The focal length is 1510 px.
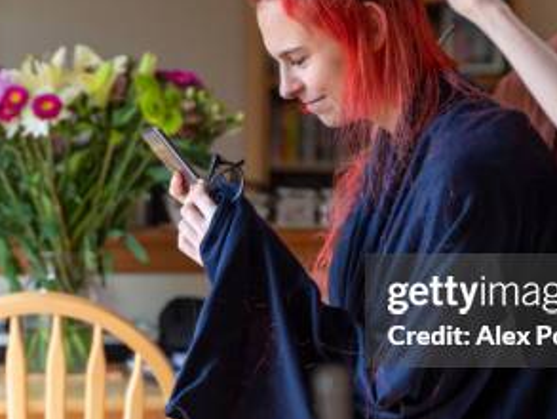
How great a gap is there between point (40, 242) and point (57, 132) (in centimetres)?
20

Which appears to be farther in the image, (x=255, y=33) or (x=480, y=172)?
(x=255, y=33)

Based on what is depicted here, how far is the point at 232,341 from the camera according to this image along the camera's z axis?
1.53 m

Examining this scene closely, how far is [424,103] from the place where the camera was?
1.52 metres

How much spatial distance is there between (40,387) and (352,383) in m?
1.01

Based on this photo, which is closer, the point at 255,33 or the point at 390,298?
the point at 390,298

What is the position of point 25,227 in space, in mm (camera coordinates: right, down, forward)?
(-417, 30, 2487)

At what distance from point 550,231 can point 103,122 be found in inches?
45.8

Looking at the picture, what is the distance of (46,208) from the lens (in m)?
2.47

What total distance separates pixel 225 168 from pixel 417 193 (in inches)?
10.9

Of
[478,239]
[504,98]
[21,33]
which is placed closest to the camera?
[478,239]

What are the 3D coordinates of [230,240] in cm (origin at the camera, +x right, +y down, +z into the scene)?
(-5, 3, 150)

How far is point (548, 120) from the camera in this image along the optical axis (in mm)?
1652

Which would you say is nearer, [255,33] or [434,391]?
[434,391]

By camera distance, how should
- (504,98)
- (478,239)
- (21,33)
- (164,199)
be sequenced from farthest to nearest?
(21,33) > (164,199) > (504,98) > (478,239)

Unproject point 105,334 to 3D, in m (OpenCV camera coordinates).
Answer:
(-0.30, 0.21, 2.59)

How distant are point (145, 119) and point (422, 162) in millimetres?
1024

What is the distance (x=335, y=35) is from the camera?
5.01 ft

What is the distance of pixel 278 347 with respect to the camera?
1509 millimetres

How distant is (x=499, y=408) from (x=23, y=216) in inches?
48.4

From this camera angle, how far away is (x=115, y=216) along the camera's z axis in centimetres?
252

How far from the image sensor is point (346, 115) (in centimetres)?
155

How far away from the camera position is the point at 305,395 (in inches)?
58.5
